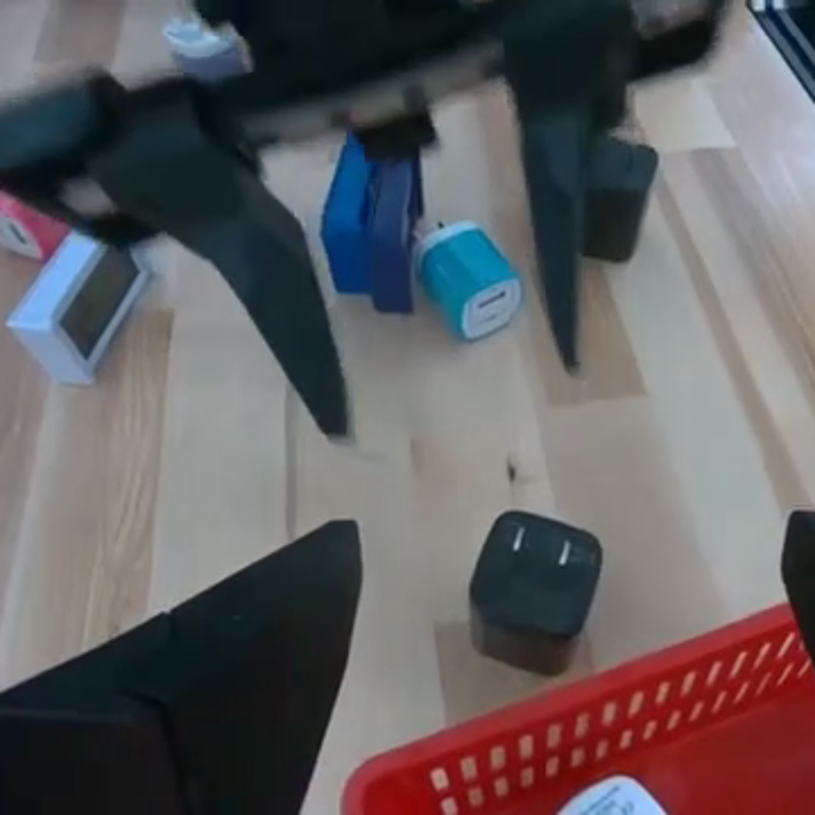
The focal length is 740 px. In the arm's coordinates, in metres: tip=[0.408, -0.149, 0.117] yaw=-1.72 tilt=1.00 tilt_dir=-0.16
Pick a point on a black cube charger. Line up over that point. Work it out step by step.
Black cube charger: at (533, 582)
Where the gripper would land: (557, 686)
Offset right in the picture ~ -0.005 m
Offset up in the picture ~ 0.031 m
Picture right, in the arm's axes = (cos(yaw), sin(yaw)) = (cos(-1.72), sin(-1.72)) = (-0.149, -0.989)
Picture up, in the arm's axes = (-sin(yaw), cos(yaw)) = (0.989, -0.149)
Move = offset right * picture right + offset up * picture up = -0.005 * (-0.149, -0.989) + 0.031 * (0.989, -0.149) = (0.031, 0.000) m
Goal = tip + move = (0.408, -0.149) + (0.031, 0.000) = (0.439, -0.149) m
Length of the move = sqrt(0.031**2 + 0.000**2) = 0.031 m
Lined up to begin with (within 0.02 m)? 0.031 >= 0.02, so no
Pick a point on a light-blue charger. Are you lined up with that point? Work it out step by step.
Light-blue charger: at (472, 277)
Where the gripper would land: (557, 686)
Offset right in the picture ~ -0.024 m
Offset up in the picture ~ 0.154 m
Picture right, in the arm's axes = (cos(yaw), sin(yaw)) = (cos(-1.72), sin(-1.72)) = (-0.149, -0.989)
Picture up, in the arm's axes = (-sin(yaw), cos(yaw)) = (0.989, -0.149)
Move = offset right * picture right + offset up * picture up = -0.024 * (-0.149, -0.989) + 0.154 * (0.989, -0.149) = (0.156, 0.001) m
Goal = tip + move = (0.408, -0.149) + (0.156, 0.001) = (0.564, -0.148) m
Length of the move = sqrt(0.156**2 + 0.001**2) = 0.156 m
Lined up (within 0.02 m)? 0.156 >= 0.02, so no
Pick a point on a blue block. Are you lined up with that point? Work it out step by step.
Blue block: at (381, 216)
Where the gripper would land: (557, 686)
Offset right in the picture ~ -0.059 m
Offset up in the picture ~ 0.179 m
Picture right, in the arm's axes = (cos(yaw), sin(yaw)) = (cos(-1.72), sin(-1.72)) = (-0.149, -0.989)
Picture up, in the arm's axes = (-sin(yaw), cos(yaw)) = (0.989, -0.149)
Move = offset right * picture right + offset up * picture up = -0.059 * (-0.149, -0.989) + 0.179 * (0.989, -0.149) = (0.186, 0.032) m
Goal = tip + move = (0.408, -0.149) + (0.186, 0.032) = (0.594, -0.117) m
Length of the move = sqrt(0.186**2 + 0.032**2) = 0.189 m
Lined up (within 0.02 m)? 0.189 >= 0.02, so no
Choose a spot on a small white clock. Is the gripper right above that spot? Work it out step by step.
Small white clock: at (82, 295)
Where the gripper would land: (557, 686)
Offset right in the picture ~ -0.164 m
Offset up in the picture ~ 0.142 m
Picture right, in the arm's axes = (cos(yaw), sin(yaw)) = (cos(-1.72), sin(-1.72)) = (-0.149, -0.989)
Picture up, in the arm's axes = (-sin(yaw), cos(yaw)) = (0.989, -0.149)
Move = offset right * picture right + offset up * picture up = -0.164 * (-0.149, -0.989) + 0.142 * (0.989, -0.149) = (0.165, 0.141) m
Goal = tip + move = (0.408, -0.149) + (0.165, 0.141) = (0.573, -0.008) m
Length of the move = sqrt(0.165**2 + 0.141**2) = 0.217 m
Lined up (within 0.02 m)? 0.217 >= 0.02, so no
